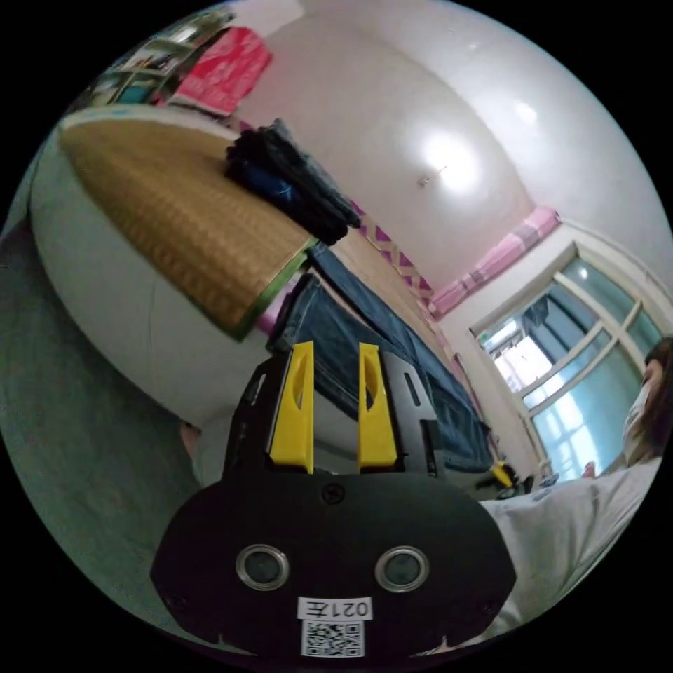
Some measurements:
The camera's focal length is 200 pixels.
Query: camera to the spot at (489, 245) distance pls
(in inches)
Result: Its depth is about 93.0 inches.
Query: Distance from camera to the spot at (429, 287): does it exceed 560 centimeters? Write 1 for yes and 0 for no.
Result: 0
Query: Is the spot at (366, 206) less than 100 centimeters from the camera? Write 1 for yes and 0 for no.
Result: 0
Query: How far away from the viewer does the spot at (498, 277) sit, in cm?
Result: That's 224.1 centimeters.
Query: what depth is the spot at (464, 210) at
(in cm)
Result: Somewhere near 212.3 centimeters.
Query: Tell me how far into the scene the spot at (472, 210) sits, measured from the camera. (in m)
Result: I'd estimate 2.097 meters.
